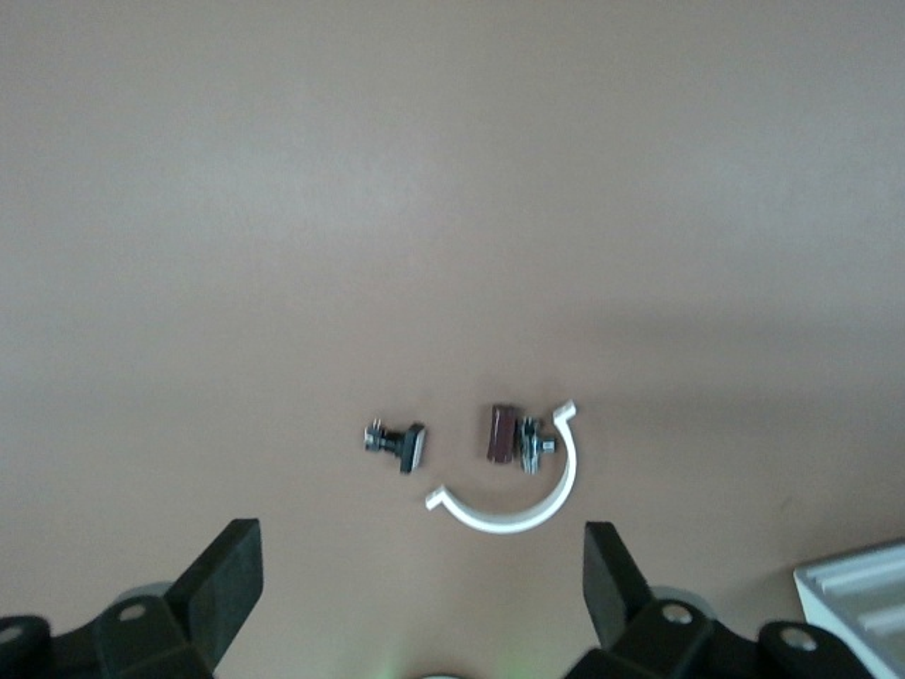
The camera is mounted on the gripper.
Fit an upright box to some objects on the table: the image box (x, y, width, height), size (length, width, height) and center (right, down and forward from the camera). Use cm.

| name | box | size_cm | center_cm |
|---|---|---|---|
| black metal knob | [363, 419, 63, 55] | [6.4, 4.8, 2.8] | [-6.4, 11.7, 60.6] |

